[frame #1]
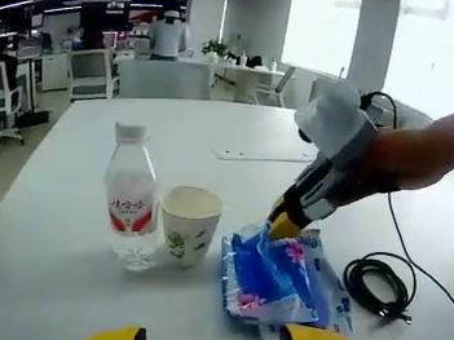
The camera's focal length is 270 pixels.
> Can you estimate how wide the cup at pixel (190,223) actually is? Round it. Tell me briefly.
Something like 6 centimeters.
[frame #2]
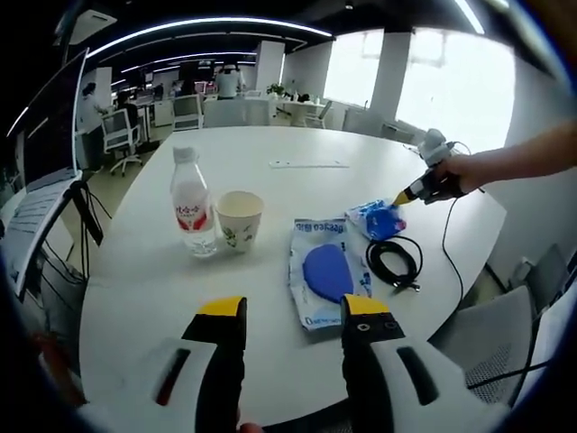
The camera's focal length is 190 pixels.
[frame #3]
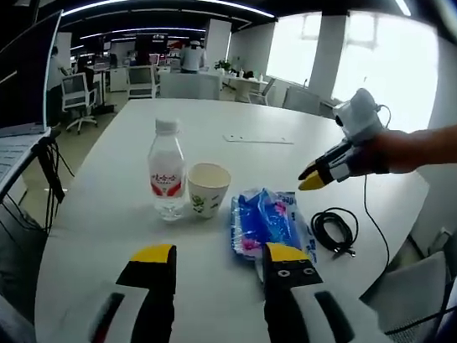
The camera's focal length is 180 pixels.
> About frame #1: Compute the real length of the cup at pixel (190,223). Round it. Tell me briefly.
Roughly 10 centimeters at its longest.
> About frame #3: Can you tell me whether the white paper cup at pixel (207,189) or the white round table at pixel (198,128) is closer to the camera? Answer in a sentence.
Pretty sure it's the white paper cup.
